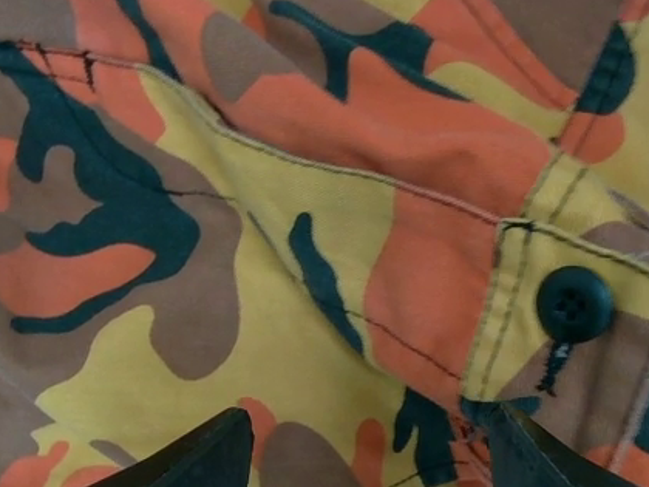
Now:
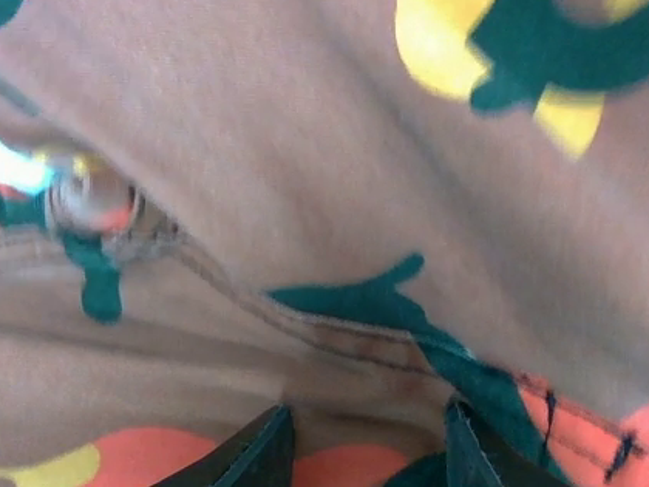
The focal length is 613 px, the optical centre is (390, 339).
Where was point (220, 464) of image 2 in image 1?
on the gripper
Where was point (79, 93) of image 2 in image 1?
out of view
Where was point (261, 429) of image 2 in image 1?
on the gripper
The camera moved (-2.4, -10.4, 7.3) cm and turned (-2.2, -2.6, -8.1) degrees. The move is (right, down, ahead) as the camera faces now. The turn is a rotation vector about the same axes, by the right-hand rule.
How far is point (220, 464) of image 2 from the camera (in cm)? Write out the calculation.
Match in image 1: it moves with the camera, so can't triangulate
Depth by eye ≈ 10.4 cm
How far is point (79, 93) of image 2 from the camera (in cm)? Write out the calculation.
Match in image 1: out of view, so can't triangulate
Depth by eye ≈ 13.0 cm
